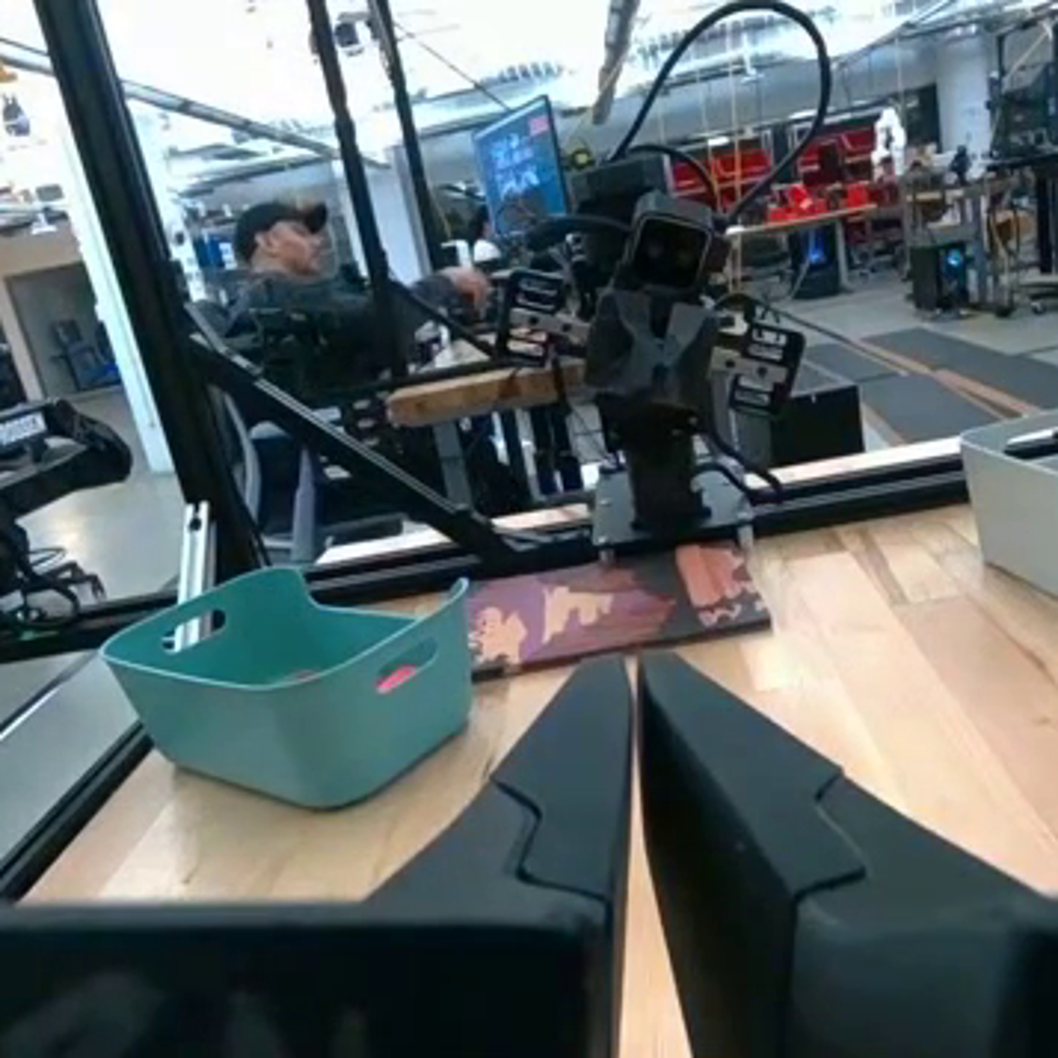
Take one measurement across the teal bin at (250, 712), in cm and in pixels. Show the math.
True span ≈ 19.9 cm
Edges: (122, 687), (472, 687)
Apparent span = 472 - 122 = 350 px
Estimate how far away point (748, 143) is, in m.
4.996
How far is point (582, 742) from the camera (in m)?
0.079
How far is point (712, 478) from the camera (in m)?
0.801
